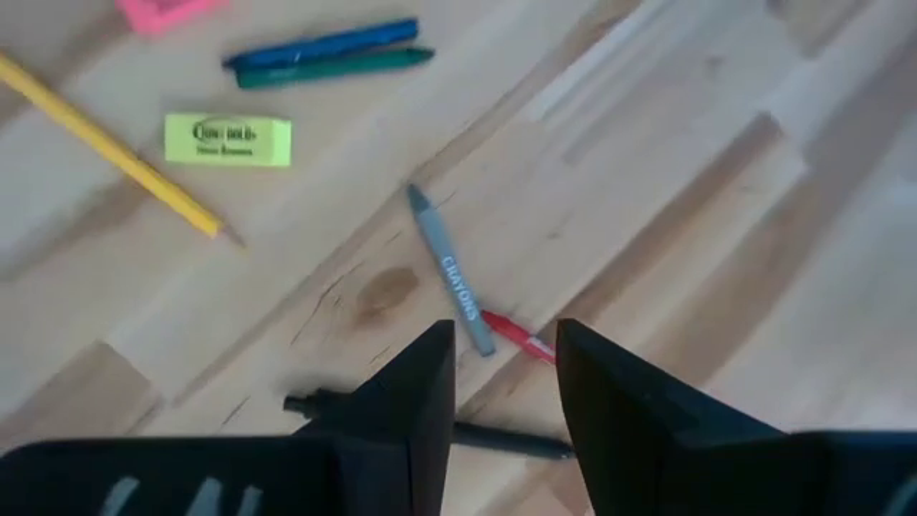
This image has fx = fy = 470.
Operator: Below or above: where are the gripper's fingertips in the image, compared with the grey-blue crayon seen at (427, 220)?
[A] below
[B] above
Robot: A
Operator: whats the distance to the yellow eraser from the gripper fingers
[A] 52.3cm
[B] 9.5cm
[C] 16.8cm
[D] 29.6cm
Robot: C
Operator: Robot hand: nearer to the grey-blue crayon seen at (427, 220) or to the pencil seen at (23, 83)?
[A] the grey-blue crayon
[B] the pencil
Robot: A
